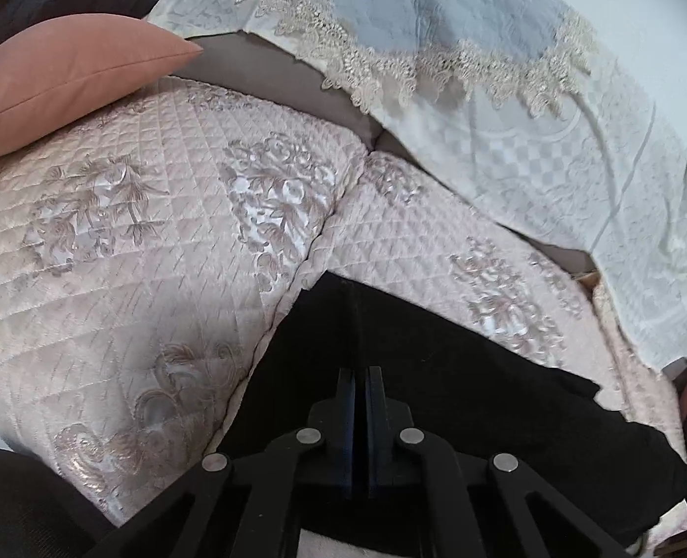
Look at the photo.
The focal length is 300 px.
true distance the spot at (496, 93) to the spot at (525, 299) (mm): 357
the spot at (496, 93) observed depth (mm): 408
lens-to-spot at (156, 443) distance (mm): 126
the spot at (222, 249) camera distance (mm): 226
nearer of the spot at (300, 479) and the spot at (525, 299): spot at (300, 479)
